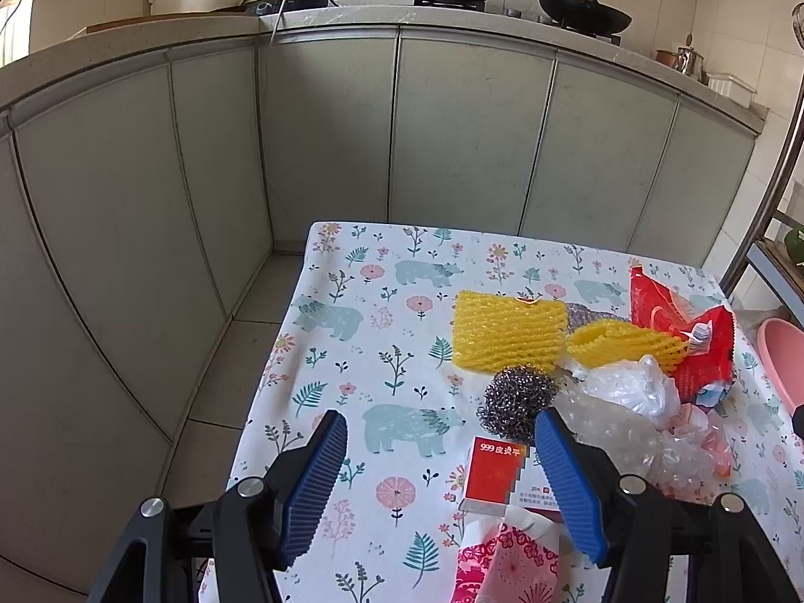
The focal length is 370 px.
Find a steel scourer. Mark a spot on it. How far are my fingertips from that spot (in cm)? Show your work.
Where the fingertips would meet: pixel (442, 418), depth ≈ 13.1 cm
Steel scourer: pixel (517, 401), depth ≈ 19.3 cm
Ahead = object depth − fingertip depth = 19.3 − 13.1 = 6.2 cm
Right of the fingertips ≈ 4.1 cm
Down from the fingertips ≈ 0.7 cm
Straight-line distance = √(ahead² + right² + down²) = √(6.2² + 4.1² + 0.7²) = 7.5 cm
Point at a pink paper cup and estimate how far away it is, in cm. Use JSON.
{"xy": [505, 590], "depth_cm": 12.9}
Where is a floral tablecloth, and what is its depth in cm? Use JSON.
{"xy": [387, 371], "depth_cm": 25.8}
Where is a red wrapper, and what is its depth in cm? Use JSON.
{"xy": [694, 336], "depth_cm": 21.0}
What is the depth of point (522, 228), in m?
1.064
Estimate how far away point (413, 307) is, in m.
0.310
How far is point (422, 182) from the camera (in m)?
0.958
